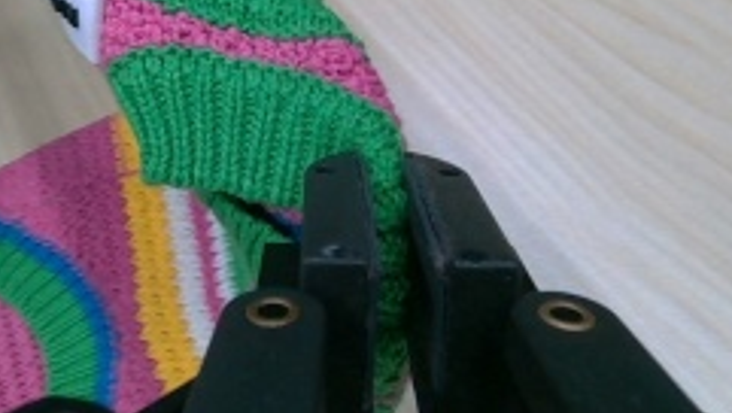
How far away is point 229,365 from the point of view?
0.201ft

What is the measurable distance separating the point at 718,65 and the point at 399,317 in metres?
0.195

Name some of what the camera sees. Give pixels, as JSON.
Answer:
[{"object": "white label", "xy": [62, 1]}]

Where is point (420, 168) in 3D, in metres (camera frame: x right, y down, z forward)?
(0.008, -0.006, 0.104)

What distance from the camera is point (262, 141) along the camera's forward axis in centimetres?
12.9

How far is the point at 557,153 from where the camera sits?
22.5cm

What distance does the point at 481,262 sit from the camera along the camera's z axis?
0.249 ft

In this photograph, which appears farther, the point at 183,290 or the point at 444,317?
the point at 183,290

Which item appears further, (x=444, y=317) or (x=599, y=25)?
(x=599, y=25)

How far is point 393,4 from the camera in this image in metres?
0.262

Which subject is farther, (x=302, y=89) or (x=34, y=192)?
(x=34, y=192)

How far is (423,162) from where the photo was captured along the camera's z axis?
10.6cm

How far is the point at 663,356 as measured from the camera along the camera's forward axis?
0.193m

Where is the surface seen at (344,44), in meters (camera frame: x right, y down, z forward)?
(-0.004, -0.033, 0.133)

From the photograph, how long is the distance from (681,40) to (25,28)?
0.266 m

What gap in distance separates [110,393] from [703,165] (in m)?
0.194

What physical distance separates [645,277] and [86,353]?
0.166m

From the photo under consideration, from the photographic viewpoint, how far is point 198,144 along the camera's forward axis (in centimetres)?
13.4
